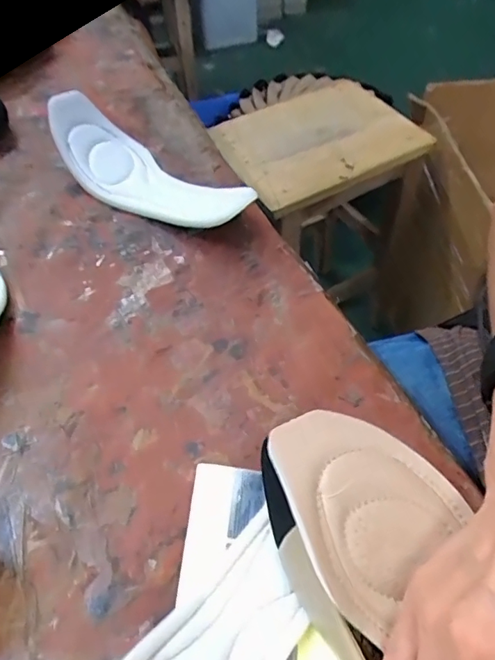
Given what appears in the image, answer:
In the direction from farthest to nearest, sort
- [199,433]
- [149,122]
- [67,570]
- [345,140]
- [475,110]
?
1. [475,110]
2. [345,140]
3. [149,122]
4. [199,433]
5. [67,570]

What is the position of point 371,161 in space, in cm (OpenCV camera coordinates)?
(19.1, -26.0, 78.7)

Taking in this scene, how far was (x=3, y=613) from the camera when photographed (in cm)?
26.3

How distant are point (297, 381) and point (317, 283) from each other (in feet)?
0.305

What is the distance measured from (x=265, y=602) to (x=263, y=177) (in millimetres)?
645

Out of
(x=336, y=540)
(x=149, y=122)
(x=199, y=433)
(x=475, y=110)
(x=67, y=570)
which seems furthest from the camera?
(x=475, y=110)

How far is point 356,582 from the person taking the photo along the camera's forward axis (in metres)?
0.221

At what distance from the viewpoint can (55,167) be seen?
496mm

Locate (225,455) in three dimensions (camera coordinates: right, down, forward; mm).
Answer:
(-13, 76, 310)

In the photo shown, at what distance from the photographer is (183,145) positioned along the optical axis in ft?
1.638

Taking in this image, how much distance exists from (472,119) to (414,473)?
3.756 feet

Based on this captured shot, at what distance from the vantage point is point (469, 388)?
0.410m

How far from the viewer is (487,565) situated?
19.2 cm

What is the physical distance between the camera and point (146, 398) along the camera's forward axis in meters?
0.340

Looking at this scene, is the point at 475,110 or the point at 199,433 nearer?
the point at 199,433

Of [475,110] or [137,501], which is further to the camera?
[475,110]

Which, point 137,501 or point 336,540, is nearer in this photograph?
point 336,540

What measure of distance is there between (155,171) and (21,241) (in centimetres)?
13.5

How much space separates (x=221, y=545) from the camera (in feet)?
0.895

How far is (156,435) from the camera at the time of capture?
0.322 metres

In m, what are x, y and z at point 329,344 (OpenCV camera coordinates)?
(0.058, 0.011, 0.359)

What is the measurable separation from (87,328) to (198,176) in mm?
189

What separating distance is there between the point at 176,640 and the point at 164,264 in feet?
0.873
